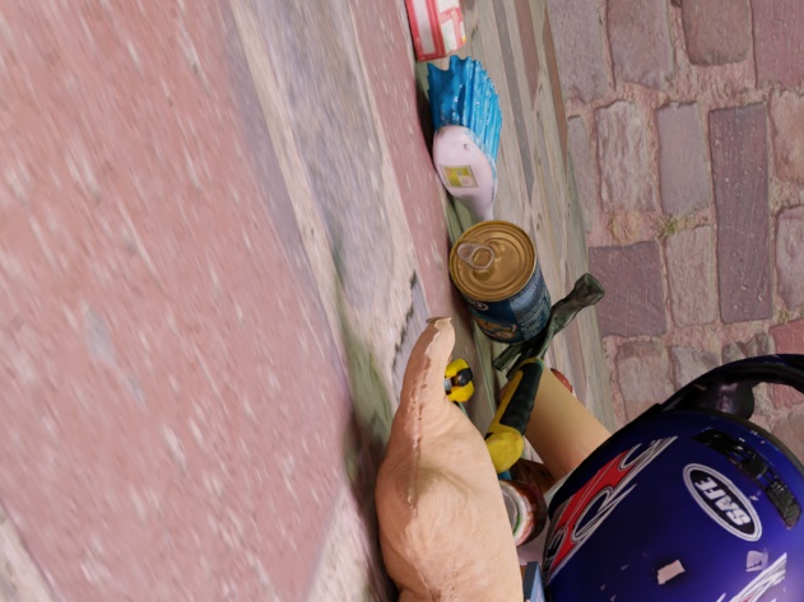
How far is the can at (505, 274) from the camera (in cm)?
104.7
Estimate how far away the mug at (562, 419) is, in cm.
120.5
